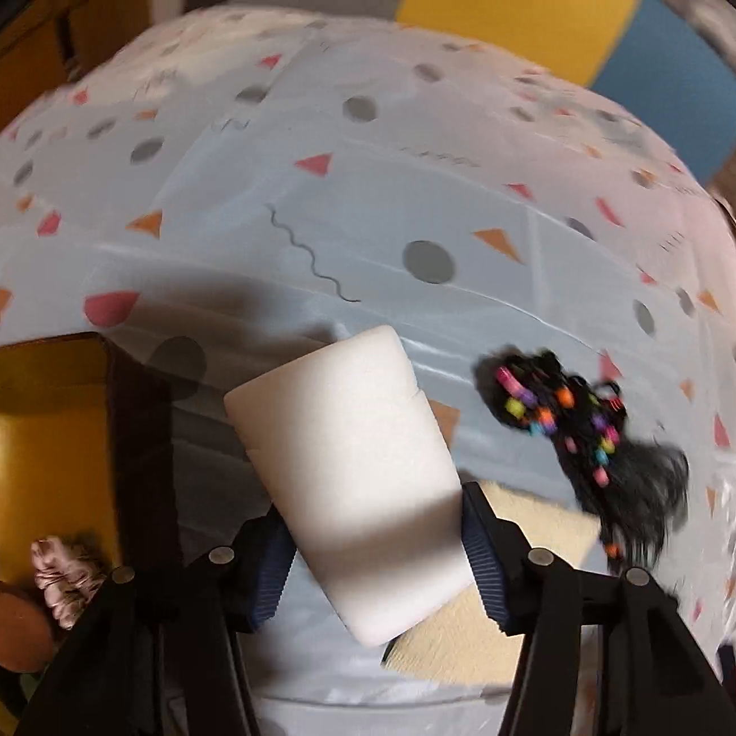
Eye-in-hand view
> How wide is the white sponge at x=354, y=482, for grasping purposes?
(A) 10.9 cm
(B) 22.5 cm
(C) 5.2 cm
C
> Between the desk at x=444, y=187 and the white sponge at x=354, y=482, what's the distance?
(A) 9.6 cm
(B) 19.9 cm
B
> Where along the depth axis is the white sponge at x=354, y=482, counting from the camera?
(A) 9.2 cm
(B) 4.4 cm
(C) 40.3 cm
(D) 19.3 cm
A
